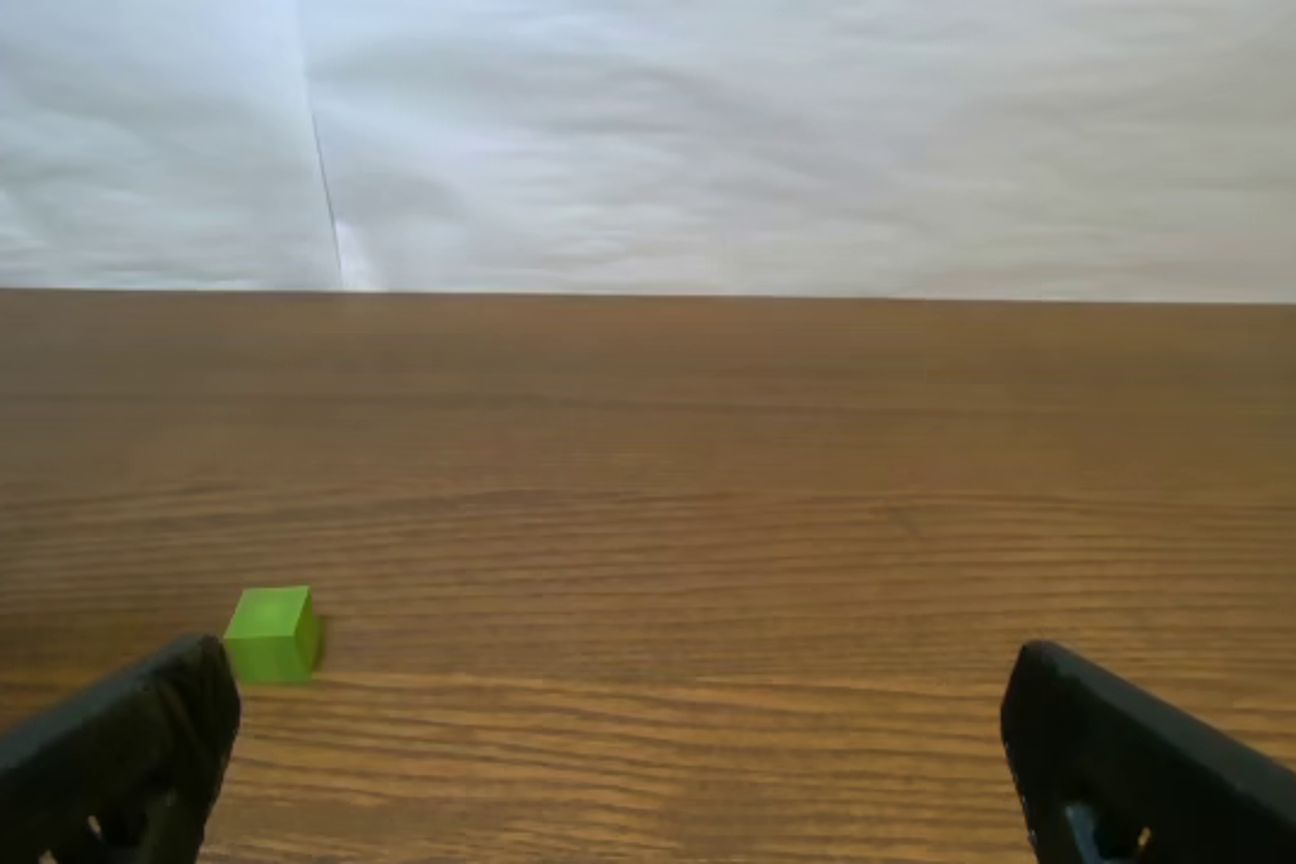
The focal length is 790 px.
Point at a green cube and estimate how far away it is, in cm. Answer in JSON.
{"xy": [272, 634], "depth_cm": 29.4}
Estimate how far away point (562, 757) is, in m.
0.280
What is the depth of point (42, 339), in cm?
56.1
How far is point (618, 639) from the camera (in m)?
0.328
